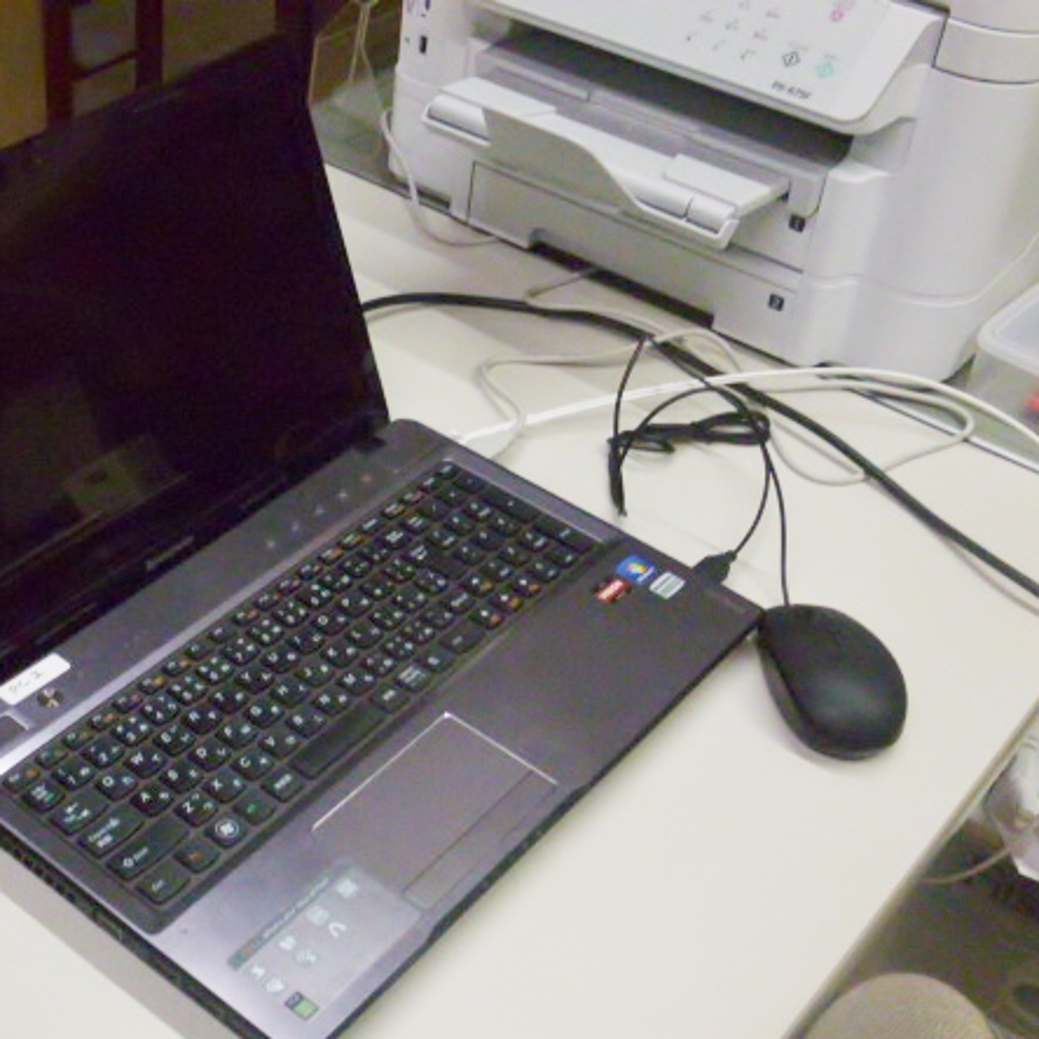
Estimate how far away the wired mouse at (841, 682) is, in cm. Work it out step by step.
Edges: (833, 609), (833, 758)
Actual span ≈ 7.8 cm
Span in the image = 758 − 609 = 149 px
Focal length ≈ 1690 px
Distance = focal length × actual span ÷ span in the image = 1690 × 7.8 ÷ 149 = 88.5 cm
